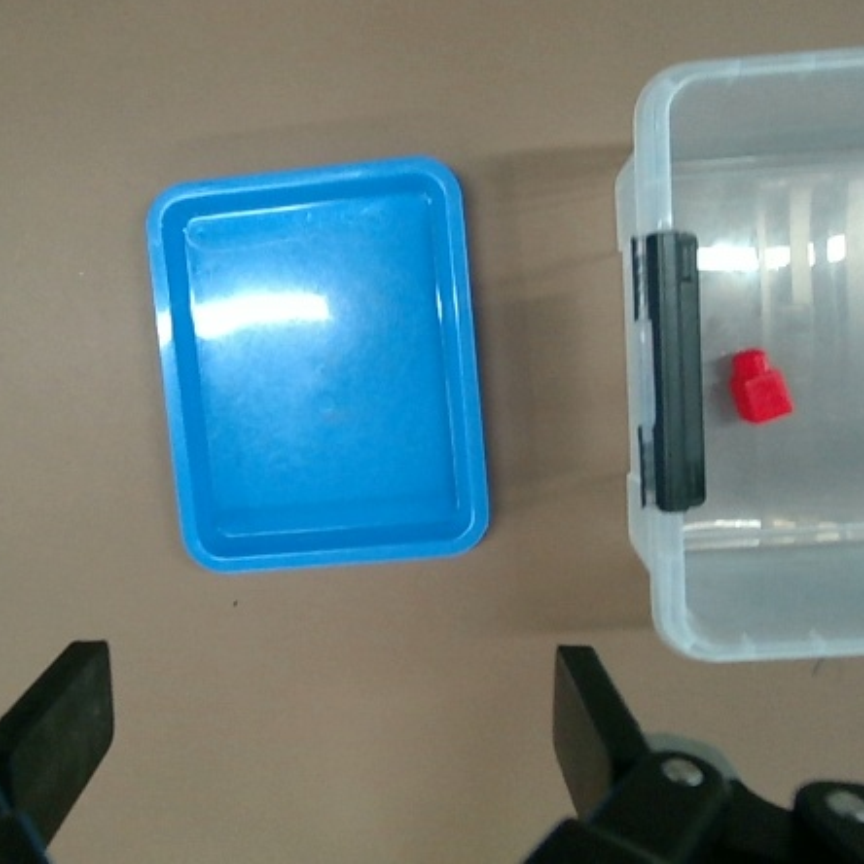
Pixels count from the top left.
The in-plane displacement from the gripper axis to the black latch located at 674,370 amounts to 7.7 inches right and 2.2 inches up.
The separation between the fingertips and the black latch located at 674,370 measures 14.9 inches.
